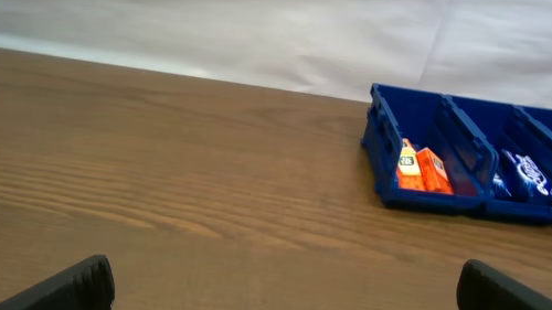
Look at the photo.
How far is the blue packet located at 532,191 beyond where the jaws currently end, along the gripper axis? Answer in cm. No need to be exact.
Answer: 25 centimeters
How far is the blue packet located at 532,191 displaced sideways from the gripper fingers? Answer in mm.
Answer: right: 247 millimeters
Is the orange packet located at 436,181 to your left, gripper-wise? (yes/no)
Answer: no
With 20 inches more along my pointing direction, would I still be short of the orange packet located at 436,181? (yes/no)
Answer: no
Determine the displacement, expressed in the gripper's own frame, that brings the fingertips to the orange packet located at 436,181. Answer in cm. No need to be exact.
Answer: right: 15 centimeters; down: 13 centimeters; forward: 27 centimeters
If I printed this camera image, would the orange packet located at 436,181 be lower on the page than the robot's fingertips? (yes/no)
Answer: no
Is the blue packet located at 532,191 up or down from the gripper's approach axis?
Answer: down
